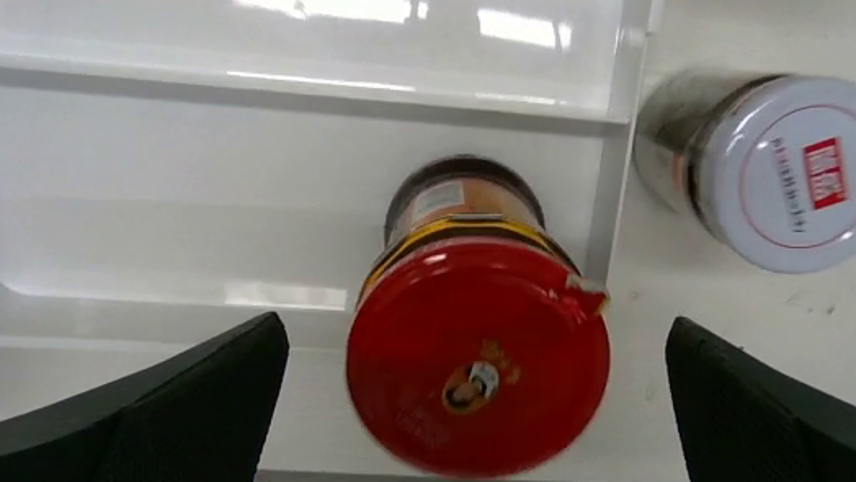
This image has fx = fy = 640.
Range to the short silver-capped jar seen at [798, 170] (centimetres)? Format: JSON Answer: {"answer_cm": 19.1}
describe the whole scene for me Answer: The camera looks down on a glossy white surface with raised, tray-like edges. A jar with a red lid and a yellow and black band sits near the middle, between two dark gripper fingers that come in from the lower corners. Another jar, with a pale lid carrying a red square logo, is at the upper right outside the raised edge.
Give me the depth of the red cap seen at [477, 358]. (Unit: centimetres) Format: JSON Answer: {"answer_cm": 15.1}
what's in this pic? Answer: A red-lidded jar between two dark gripper fingers, with a second jar with a whitish lid off to the right.
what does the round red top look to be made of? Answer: Painted metal, by the look of it
